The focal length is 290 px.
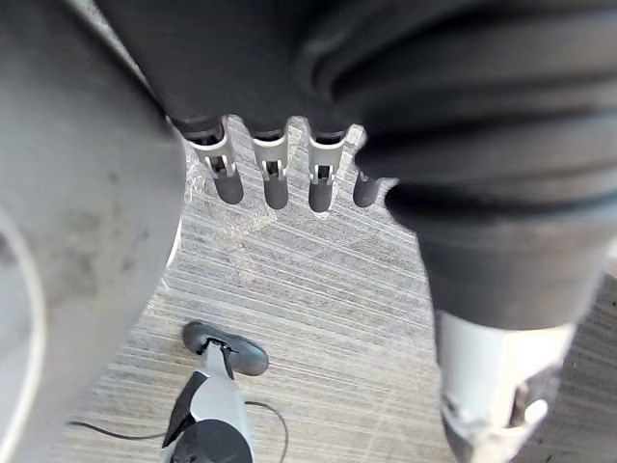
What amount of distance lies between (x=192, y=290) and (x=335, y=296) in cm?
28.3

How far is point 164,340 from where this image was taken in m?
0.551

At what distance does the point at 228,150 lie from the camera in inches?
4.88

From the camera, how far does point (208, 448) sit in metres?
0.320

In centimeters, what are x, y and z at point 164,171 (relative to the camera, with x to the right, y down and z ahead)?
(-5.5, -2.5, 10.3)

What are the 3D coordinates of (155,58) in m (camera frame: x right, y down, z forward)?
(-0.033, -0.037, 0.059)

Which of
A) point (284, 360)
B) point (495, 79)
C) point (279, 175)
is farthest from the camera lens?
point (284, 360)

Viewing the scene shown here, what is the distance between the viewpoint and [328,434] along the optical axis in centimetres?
68.6

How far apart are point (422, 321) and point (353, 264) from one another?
0.748 feet

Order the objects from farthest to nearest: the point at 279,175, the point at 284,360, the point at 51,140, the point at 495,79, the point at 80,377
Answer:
the point at 284,360 > the point at 279,175 > the point at 80,377 > the point at 51,140 > the point at 495,79

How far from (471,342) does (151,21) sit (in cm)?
8.6

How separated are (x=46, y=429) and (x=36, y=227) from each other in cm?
7.0

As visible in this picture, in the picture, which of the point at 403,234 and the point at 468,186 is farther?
the point at 403,234

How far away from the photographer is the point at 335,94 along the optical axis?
59mm

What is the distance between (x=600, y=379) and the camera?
84.7 centimetres

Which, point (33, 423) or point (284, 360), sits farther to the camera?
point (284, 360)

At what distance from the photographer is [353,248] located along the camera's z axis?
604mm

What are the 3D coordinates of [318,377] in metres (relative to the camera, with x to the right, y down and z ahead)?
(0.001, 0.304, 0.649)

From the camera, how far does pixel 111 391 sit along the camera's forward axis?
1.789 ft

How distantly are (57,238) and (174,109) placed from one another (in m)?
0.041

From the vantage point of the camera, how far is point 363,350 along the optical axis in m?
0.660

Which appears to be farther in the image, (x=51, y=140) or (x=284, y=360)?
(x=284, y=360)

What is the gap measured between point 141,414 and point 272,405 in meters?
0.255
